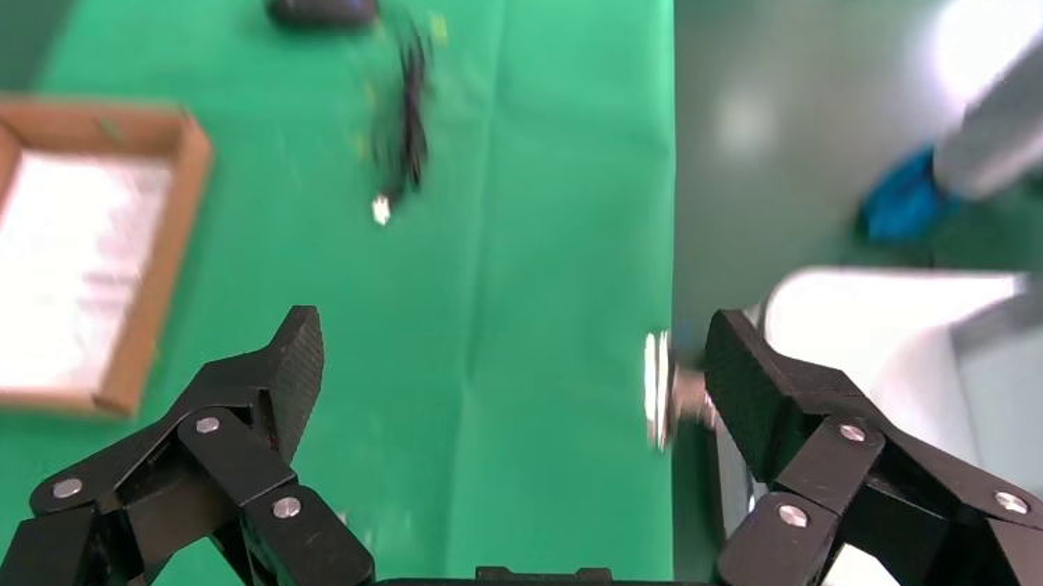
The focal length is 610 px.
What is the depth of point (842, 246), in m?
0.48
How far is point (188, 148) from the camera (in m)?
0.47
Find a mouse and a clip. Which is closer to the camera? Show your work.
Mouse: pixel (321, 3), depth ≈ 54.1 cm
Clip: pixel (663, 391), depth ≈ 42.9 cm
Compare the depths: 42.9 < 54.1
Closer to the camera: clip
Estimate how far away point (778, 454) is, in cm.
12.3
